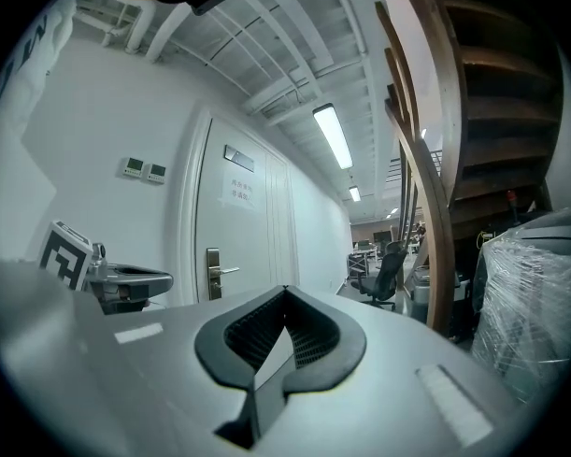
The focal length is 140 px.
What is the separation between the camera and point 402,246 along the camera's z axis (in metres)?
1.44

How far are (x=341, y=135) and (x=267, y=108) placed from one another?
2.631 ft

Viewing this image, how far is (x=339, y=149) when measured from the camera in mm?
1413

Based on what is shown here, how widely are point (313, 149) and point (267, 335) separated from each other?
2230 mm

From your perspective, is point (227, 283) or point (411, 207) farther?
point (411, 207)

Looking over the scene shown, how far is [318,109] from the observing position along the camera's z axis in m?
0.93

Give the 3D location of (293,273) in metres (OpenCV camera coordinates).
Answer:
(0.078, 0.424, 1.296)

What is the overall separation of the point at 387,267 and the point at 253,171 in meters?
1.77

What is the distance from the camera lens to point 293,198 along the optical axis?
1506 mm

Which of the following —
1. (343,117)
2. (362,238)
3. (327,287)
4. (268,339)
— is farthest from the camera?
(362,238)

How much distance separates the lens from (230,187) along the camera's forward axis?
82.2 centimetres

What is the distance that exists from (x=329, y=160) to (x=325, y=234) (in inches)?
49.41

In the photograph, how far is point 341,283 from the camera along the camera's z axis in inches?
110.95

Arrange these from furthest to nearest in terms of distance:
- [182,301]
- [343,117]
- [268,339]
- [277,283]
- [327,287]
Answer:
[327,287] → [343,117] → [277,283] → [182,301] → [268,339]

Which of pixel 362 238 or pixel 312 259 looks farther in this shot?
pixel 362 238

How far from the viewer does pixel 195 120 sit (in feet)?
2.03

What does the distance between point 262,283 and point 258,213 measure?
1.641 feet

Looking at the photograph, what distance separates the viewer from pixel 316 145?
1.80m

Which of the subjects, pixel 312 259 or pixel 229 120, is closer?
pixel 229 120

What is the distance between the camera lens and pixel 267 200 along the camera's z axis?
1.11 meters

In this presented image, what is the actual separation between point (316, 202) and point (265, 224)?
1269 mm

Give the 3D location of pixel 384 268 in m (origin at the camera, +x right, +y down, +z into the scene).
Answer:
(1.175, 0.491, 1.443)

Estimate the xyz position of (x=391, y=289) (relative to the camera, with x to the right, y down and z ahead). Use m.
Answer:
(1.354, 0.800, 1.489)
